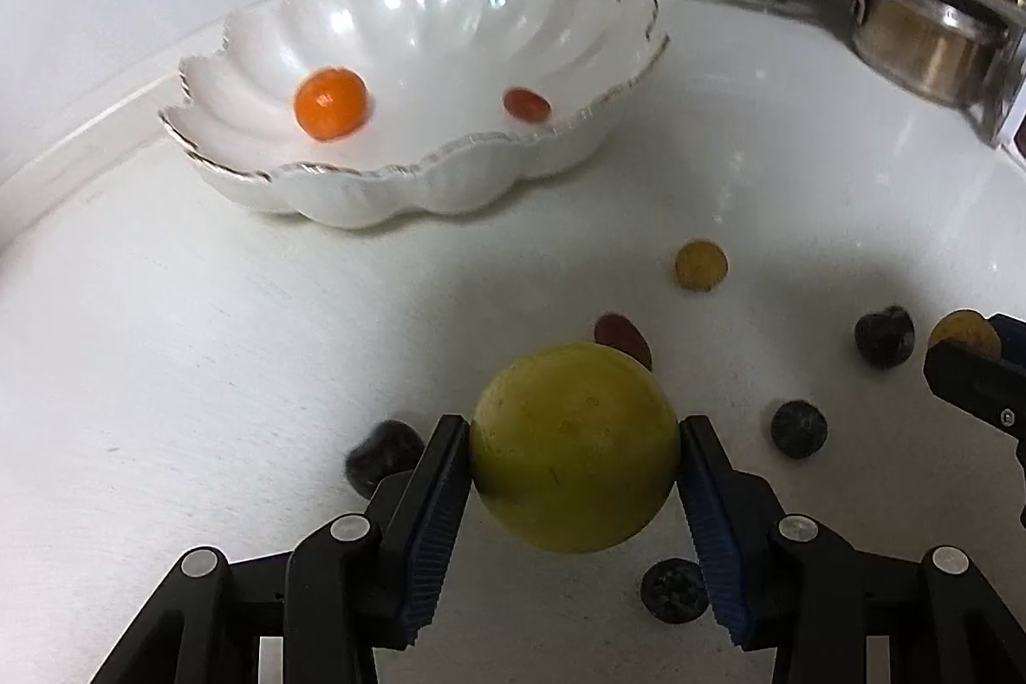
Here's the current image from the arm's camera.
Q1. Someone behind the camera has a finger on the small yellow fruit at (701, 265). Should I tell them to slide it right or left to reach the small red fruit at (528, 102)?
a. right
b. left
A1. b. left

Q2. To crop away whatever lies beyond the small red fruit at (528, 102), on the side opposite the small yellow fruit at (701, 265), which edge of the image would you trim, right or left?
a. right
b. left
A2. b. left

